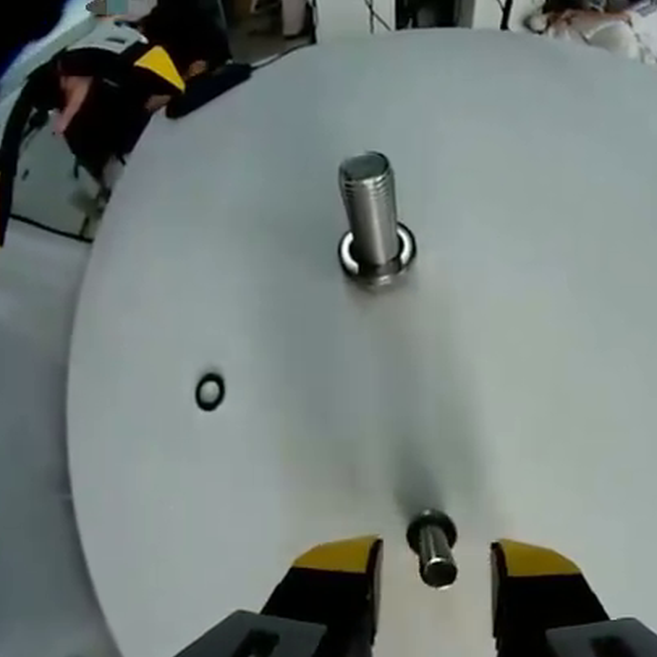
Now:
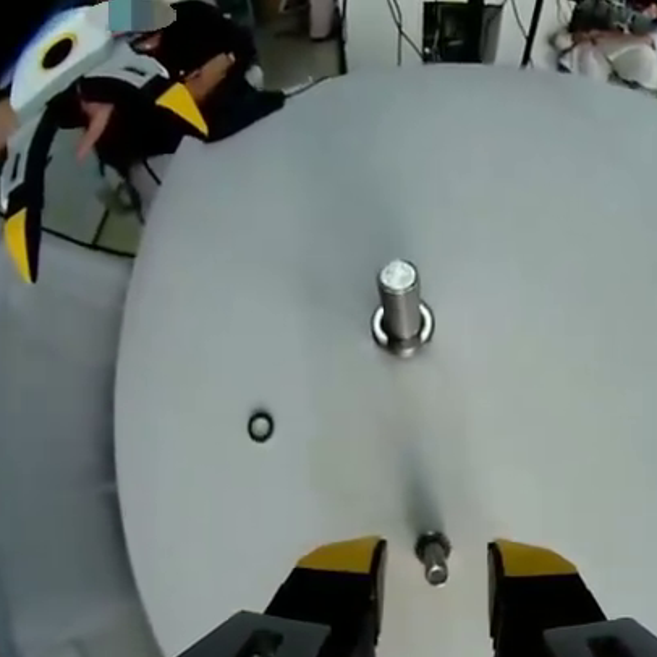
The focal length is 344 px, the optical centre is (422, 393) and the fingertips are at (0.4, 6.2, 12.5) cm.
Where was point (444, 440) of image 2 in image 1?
[437, 393]
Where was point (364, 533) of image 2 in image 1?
[357, 530]
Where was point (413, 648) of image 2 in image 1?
[412, 647]
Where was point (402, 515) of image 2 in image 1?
[390, 494]
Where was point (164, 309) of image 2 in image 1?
[121, 276]
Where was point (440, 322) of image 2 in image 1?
[424, 258]
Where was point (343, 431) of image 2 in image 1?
[309, 389]
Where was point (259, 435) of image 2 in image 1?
[207, 402]
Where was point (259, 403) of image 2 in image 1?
[210, 363]
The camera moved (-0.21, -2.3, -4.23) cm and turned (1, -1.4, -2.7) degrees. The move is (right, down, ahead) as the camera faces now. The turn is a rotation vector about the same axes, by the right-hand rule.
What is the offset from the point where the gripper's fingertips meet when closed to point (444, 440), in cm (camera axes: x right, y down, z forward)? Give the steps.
Match in image 1: (437, 393)
Lens distortion: small
With the camera's turn undone = (437, 393) rotated by (-1, 1.4, 2.7) degrees = (445, 400)
Shift in y = 400 - 440 = -40 px
Pixels from centre = 400 - 393 = 7 px
Depth = (focal length · move down - pixels from centre · move ahead) / shift = (344 · (-2.3) - 7 · (-4.23)) / (-40) = (-791.2 - (-29.61)) / (-40) = -761.59 / (-40) = 19.0 cm
Right of the camera = (x - centre x) · depth / focal length = (444 - 422) · 19.0 / 344 = 1.2 cm
Down from the camera = (y - centre y) · depth / focal length = (440 - 393) · 19.0 / 344 = 2.6 cm
Offset = (right, down, depth) - fingertips = (1.2, 2.6, 19.0) - (0.4, 6.2, 12.5) = (0.8, -3.6, 6.5) cm
Would closing now pinch that exact spot? no
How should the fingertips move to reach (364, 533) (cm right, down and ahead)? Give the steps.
Match in image 1: (357, 530)
Lens distortion: small
With the camera's turn undone = (357, 530) rotated by (-1, 1.4, 2.7) degrees = (359, 533)
Shift in x = 359 - 364 = -5 px, too small to triangulate
Depth by eye ≈ 17.9 cm
Right of the camera ≈ -3.2 cm
Down from the camera ≈ 7.8 cm
Offset = (right, down, depth) - fingertips = (-3.2, 7.8, 17.9) - (0.4, 6.2, 12.5) = (-3.6, 1.6, 5.4) cm
Would closing now pinch that exact spot? no
